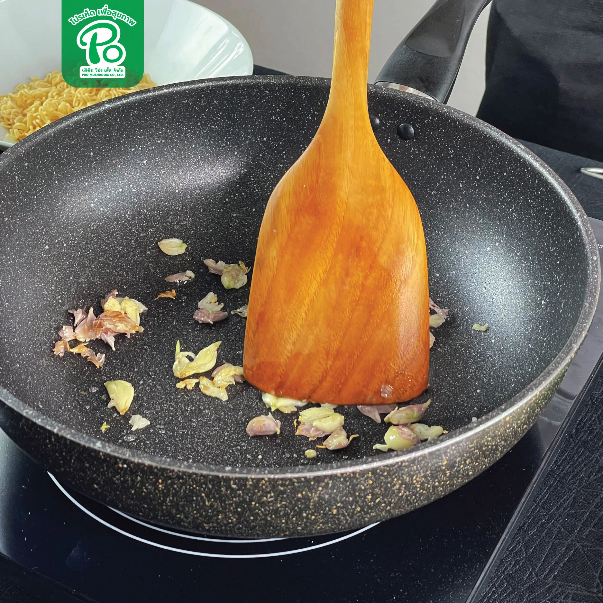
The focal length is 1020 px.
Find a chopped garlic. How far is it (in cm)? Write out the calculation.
Pixel: (407, 414)
Edge pixels: (385, 421), (430, 403)
Size in the image = √((430 - 385)² + (421 - 403)²) = 48 px
True size ≈ 2.2 cm
Depth = focal length · true size / size in the image = 1020 · 2.2 / 48 = 46.8 cm
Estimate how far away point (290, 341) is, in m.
0.462
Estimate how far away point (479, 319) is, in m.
0.500
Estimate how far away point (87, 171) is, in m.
0.519
